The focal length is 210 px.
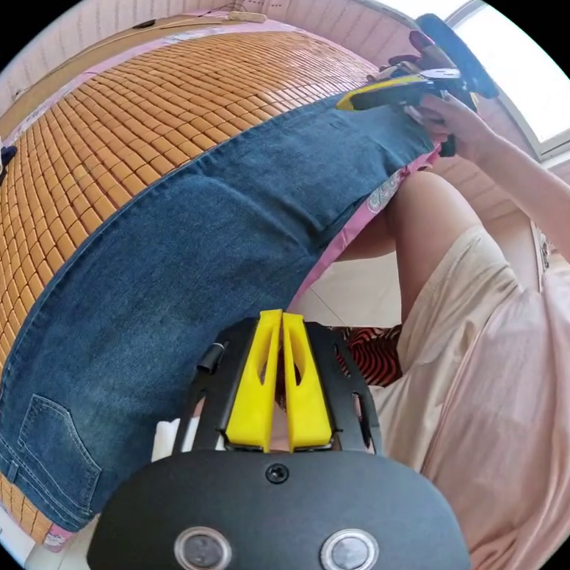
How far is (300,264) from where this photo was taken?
0.901ft

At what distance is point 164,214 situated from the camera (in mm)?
236

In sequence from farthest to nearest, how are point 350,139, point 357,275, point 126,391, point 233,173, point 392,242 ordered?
point 357,275 > point 392,242 > point 350,139 > point 233,173 > point 126,391

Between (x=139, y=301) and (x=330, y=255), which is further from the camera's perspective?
(x=330, y=255)

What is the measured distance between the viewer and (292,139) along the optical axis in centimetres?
32.3

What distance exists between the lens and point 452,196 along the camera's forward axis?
34.1cm

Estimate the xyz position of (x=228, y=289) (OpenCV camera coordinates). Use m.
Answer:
(-0.065, 0.005, 0.235)

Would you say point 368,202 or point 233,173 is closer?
point 233,173

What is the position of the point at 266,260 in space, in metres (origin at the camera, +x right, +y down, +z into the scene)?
(-0.023, -0.031, 0.259)

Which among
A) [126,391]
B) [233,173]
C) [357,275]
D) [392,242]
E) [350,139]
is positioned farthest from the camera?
[357,275]

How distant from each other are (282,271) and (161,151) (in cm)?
29.3

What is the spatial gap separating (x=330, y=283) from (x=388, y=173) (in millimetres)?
821

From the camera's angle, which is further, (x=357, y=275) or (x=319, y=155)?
(x=357, y=275)

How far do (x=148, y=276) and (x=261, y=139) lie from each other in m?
0.282

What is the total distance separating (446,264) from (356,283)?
3.123 ft

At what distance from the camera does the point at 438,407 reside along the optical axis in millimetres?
159

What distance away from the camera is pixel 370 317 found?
1.174m

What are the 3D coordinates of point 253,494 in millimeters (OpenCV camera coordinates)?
(-8, 52, 34)

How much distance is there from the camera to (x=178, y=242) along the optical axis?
23.3 cm

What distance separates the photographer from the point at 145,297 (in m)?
0.205

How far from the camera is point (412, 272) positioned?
1.150 feet

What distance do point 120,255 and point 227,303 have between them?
15.2cm

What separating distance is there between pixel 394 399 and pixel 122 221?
0.432m
